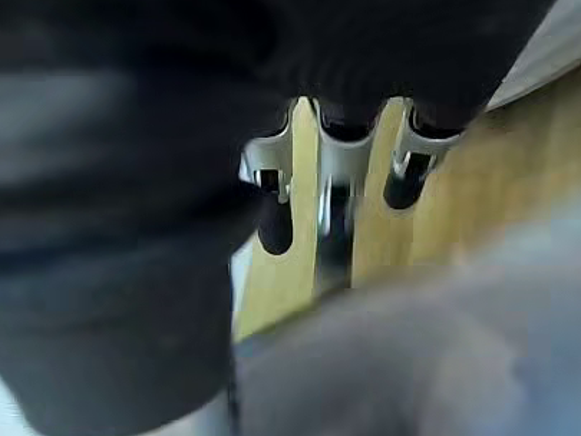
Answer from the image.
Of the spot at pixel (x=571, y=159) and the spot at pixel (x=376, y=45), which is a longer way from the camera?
spot at pixel (x=571, y=159)
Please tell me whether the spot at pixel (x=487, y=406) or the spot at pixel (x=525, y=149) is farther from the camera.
spot at pixel (x=525, y=149)
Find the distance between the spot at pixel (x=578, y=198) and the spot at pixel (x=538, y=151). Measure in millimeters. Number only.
23
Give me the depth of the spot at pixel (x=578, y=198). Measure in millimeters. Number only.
122
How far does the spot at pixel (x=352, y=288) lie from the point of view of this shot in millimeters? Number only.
160
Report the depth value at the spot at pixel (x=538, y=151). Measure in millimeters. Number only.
138
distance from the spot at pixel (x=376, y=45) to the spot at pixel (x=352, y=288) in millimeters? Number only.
109
